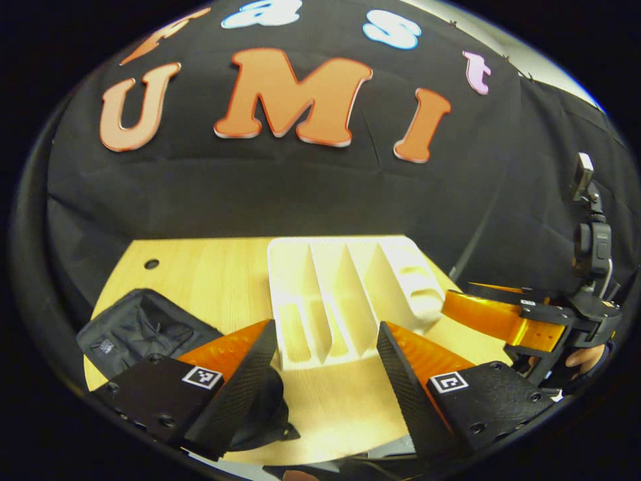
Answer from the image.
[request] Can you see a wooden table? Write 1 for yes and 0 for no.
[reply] 1
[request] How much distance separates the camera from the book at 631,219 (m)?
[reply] There isn't a book in this view.
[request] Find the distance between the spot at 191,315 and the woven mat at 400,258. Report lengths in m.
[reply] The camera can't see the woven mat from here.
